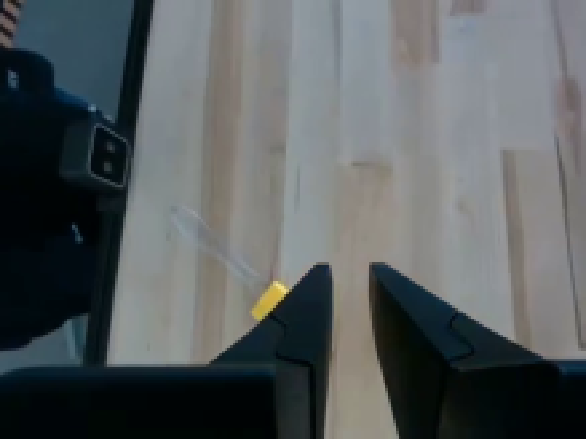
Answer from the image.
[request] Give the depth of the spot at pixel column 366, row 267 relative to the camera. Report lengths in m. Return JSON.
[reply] {"estimate_m": 0.309}
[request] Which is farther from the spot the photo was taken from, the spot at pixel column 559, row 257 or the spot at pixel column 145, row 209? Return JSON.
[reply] {"estimate": "spot at pixel column 145, row 209"}
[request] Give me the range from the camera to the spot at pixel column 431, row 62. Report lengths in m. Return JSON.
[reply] {"estimate_m": 0.334}
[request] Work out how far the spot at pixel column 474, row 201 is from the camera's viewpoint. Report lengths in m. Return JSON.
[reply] {"estimate_m": 0.304}
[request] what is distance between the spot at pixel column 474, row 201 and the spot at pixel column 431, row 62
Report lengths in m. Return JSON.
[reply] {"estimate_m": 0.128}
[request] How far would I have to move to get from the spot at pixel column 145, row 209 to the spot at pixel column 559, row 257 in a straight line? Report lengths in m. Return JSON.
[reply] {"estimate_m": 0.337}
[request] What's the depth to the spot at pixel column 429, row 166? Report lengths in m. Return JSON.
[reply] {"estimate_m": 0.316}
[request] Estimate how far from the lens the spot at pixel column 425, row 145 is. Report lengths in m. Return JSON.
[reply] {"estimate_m": 0.320}
